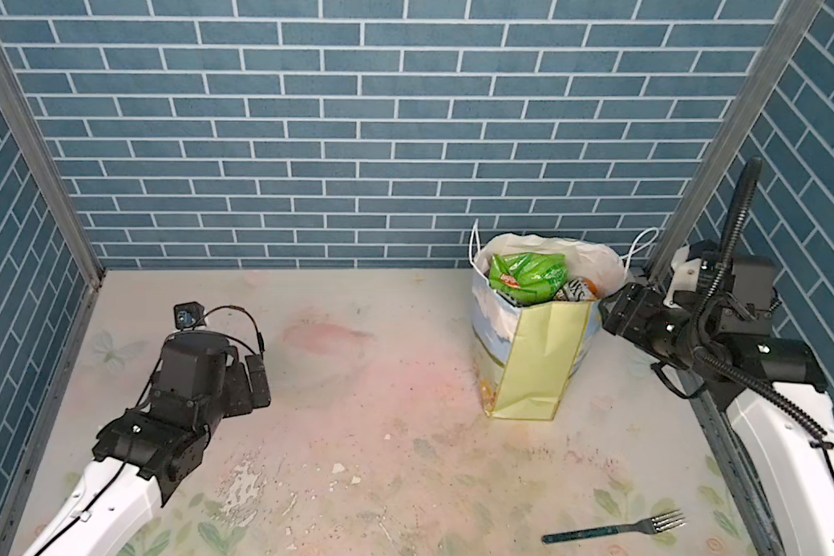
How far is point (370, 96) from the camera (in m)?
0.986
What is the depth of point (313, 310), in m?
1.172
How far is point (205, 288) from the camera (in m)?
1.244
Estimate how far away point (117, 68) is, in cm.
95.5
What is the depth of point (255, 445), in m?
0.986
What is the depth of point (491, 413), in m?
1.018
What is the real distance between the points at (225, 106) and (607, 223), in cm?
77.8
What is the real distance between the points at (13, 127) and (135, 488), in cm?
78.5
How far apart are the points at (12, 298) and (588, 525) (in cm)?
99.4
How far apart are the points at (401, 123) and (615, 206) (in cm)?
47.0
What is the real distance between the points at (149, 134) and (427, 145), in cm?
49.4
